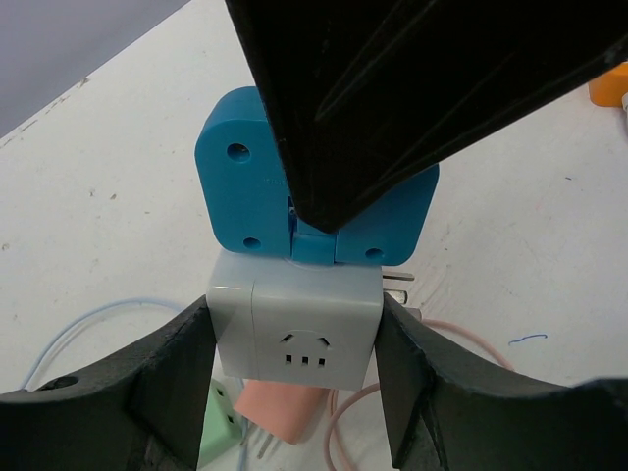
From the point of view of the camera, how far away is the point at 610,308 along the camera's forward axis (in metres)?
0.238

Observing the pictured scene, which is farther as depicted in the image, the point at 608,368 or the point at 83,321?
the point at 83,321

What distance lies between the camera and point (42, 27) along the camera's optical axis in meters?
0.462

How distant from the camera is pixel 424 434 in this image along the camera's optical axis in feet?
0.286

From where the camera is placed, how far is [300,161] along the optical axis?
88 mm

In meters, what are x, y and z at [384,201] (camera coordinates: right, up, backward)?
(0.018, 0.010, -0.106)

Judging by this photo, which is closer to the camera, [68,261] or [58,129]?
[68,261]

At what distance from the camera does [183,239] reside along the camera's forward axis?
12.68 inches

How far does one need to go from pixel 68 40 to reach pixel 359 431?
571 millimetres

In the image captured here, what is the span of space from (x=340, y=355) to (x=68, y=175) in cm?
38.2

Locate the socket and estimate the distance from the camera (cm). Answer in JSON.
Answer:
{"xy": [299, 334], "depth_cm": 13.3}

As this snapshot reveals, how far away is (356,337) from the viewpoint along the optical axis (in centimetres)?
13.2

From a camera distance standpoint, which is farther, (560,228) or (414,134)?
(560,228)

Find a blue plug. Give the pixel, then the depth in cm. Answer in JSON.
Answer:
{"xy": [235, 187], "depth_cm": 10.8}

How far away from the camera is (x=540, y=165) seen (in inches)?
11.85

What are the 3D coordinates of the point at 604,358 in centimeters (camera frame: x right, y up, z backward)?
(16.9, -7.1, -22.4)

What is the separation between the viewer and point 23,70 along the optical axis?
46.6 cm

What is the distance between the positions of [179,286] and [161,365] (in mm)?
224

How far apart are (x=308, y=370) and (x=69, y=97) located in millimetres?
493
